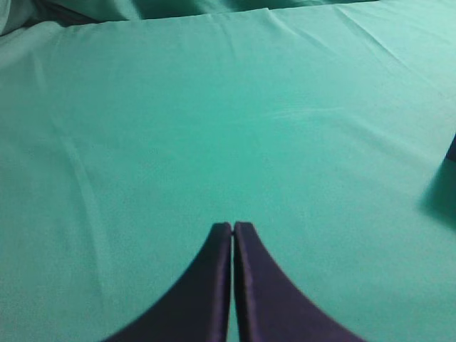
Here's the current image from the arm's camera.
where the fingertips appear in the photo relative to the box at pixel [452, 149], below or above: below
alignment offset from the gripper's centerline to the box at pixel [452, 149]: right: 20.1 centimetres, then down: 3.5 centimetres
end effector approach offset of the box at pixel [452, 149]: 20.5 centimetres
